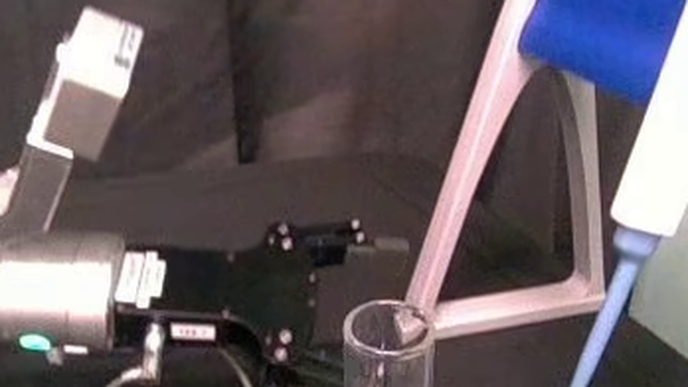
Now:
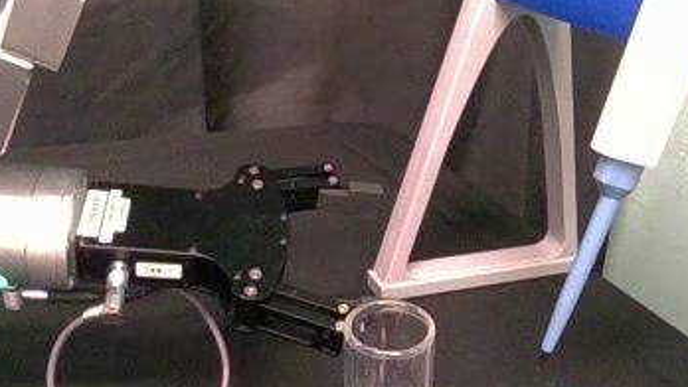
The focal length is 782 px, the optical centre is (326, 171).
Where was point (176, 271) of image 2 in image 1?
[210, 333]
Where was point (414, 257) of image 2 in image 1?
[442, 298]
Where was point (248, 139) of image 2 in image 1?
[279, 171]
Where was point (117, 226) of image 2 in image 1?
[153, 290]
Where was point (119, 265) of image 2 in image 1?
[155, 328]
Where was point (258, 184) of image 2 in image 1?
[287, 244]
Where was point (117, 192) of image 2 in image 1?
[153, 254]
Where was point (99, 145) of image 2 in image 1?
[135, 179]
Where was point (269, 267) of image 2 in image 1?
[299, 330]
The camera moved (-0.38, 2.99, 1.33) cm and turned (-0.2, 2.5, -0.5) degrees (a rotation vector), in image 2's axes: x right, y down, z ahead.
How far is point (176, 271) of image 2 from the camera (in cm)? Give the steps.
Same point in image 1: (210, 333)
Lens distortion: small
With the camera's turn undone = (210, 333) rotated by (0.2, -2.5, 0.5) degrees = (174, 330)
Disparity in y = 330 − 271 = 59 px
Pixels from centre = 330 − 171 = 159 px
Depth = (focal length × move down − pixels from centre × move ahead) ÷ disparity = (782 × 2.99 − 159 × 1.33) ÷ 59 = (2338.18 − 211.47) ÷ 59 = 2126.71 ÷ 59 = 36.0 cm
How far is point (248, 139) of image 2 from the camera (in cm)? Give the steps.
Same point in image 1: (279, 171)
Lens distortion: small
With the camera's turn undone = (279, 171) rotated by (0.2, -2.5, 0.5) degrees = (245, 168)
Disparity in y = 168 − 139 = 29 px
Pixels from centre = 168 − 171 = -3 px
Depth = (focal length × move down − pixels from centre × move ahead) ÷ disparity = (782 × 2.99 − (-3) × 1.33) ÷ 29 = (2338.18 − (-3.99)) ÷ 29 = 2342.17 ÷ 29 = 80.8 cm
